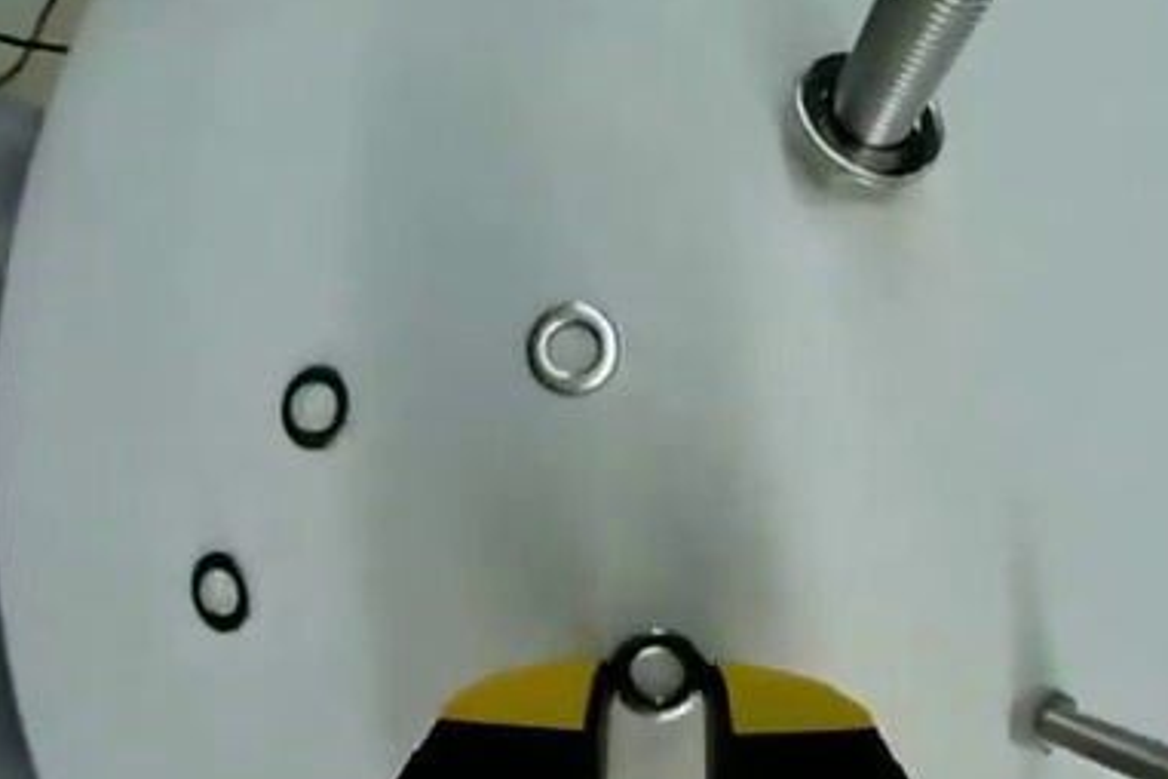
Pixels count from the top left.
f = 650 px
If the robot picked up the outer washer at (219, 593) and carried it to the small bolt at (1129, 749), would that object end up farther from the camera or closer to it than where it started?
closer

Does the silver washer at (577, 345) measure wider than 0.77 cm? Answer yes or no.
yes

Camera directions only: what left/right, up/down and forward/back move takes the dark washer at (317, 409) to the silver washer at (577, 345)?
right by 6.0 cm, up by 1.4 cm and forward by 0.2 cm

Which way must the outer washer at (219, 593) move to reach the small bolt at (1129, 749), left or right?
right

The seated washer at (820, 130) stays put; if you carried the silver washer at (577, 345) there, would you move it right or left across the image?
right

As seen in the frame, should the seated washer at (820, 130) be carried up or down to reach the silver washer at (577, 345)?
down

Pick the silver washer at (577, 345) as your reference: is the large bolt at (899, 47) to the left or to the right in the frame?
right

